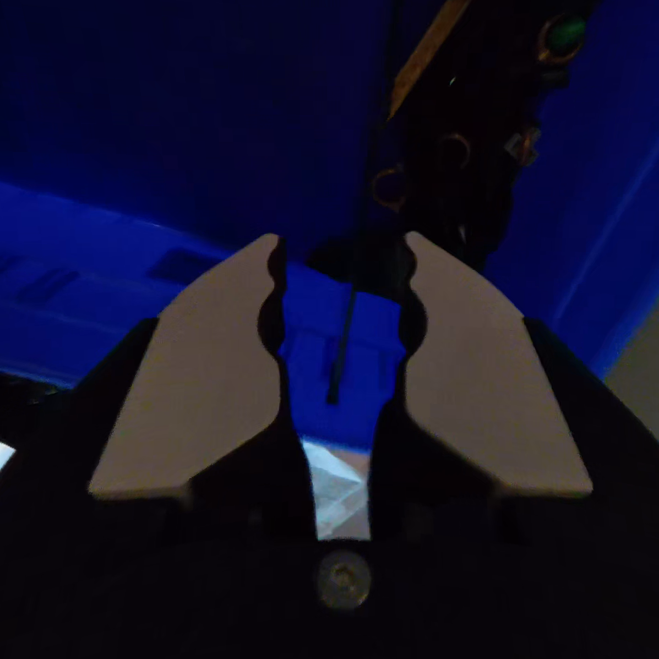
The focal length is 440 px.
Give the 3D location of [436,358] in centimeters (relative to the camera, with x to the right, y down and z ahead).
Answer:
(2.0, 0.4, 8.4)

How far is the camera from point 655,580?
0.183ft

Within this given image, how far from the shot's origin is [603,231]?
13.7cm

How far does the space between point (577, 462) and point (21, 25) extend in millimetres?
253

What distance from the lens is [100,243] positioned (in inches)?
8.11

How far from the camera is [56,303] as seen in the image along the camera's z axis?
0.569 ft

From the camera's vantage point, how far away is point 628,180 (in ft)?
0.42

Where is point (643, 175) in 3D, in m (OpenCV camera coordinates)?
(0.094, -0.047, 0.123)

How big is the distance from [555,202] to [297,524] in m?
0.18

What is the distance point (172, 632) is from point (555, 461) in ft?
0.18

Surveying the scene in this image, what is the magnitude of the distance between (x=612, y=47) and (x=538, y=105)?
0.04m

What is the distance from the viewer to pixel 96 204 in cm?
22.2

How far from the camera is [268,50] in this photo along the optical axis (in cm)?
17.6

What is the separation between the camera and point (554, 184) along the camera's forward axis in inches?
6.64

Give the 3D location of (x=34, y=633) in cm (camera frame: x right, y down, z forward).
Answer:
(-3.0, 3.0, 5.1)

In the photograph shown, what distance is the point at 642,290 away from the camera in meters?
0.12
